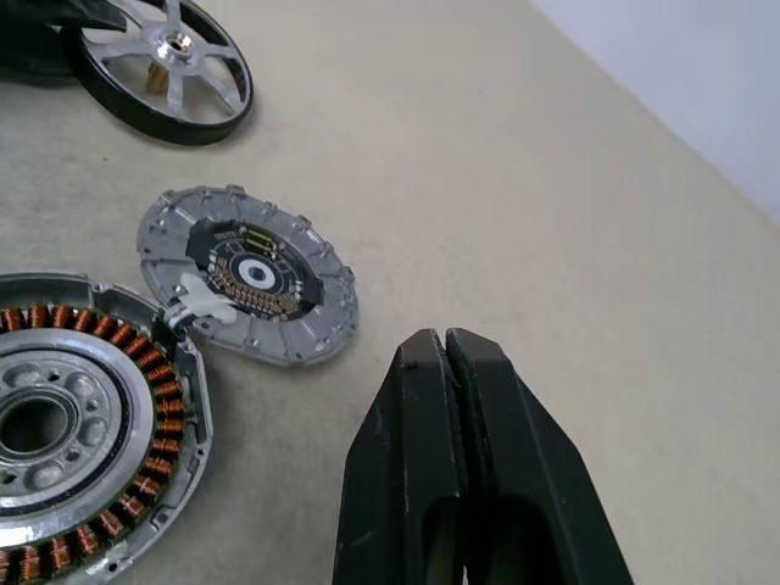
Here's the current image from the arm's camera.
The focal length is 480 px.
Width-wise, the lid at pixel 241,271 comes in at 0.089 meters.
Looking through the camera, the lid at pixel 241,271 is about 0.190 meters away.
